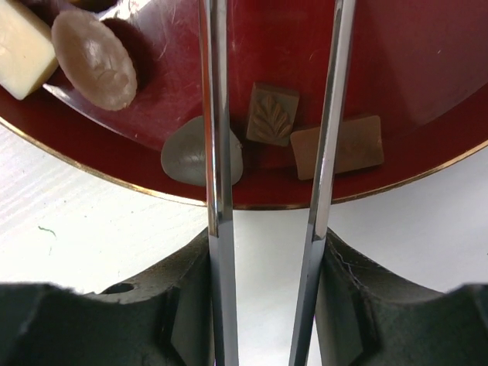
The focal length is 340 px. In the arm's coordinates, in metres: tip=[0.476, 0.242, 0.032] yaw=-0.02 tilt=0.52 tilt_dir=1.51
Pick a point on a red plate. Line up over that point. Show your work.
Red plate: at (464, 63)
Where the gripper would land: (266, 206)
Offset right in the picture ≈ 0.083 m
Offset up in the picture ≈ 0.068 m
Picture right, in the arm's axes = (cos(yaw), sin(yaw)) = (cos(-0.02), sin(-0.02)) = (1.000, -0.020)
Picture up, in the arm's axes = (-sin(yaw), cos(yaw)) = (0.020, 1.000)
Move = offset right * picture right + offset up * picture up = 0.083 * (1.000, -0.020) + 0.068 * (0.020, 1.000) = (0.084, 0.066) m
New position = tip + move = (0.476, 0.242) + (0.084, 0.066) = (0.560, 0.308) m
Length of the move = sqrt(0.084^2 + 0.066^2) = 0.107 m
Lined up before moving (within 0.02 m)? 0.107 >= 0.02, so no
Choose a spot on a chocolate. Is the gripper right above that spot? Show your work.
Chocolate: at (275, 100)
Where the gripper would land: (266, 206)
Offset right in the picture ≈ 0.004 m
Offset up in the picture ≈ 0.054 m
Picture right, in the arm's axes = (cos(yaw), sin(yaw)) = (cos(-0.02), sin(-0.02)) = (1.000, -0.020)
Picture up, in the arm's axes = (-sin(yaw), cos(yaw)) = (0.020, 1.000)
Move = offset right * picture right + offset up * picture up = 0.004 * (1.000, -0.020) + 0.054 * (0.020, 1.000) = (0.005, 0.054) m
New position = tip + move = (0.476, 0.242) + (0.005, 0.054) = (0.481, 0.296) m
Length of the move = sqrt(0.005^2 + 0.054^2) = 0.054 m
Lined up (within 0.02 m)? 0.054 >= 0.02, so no
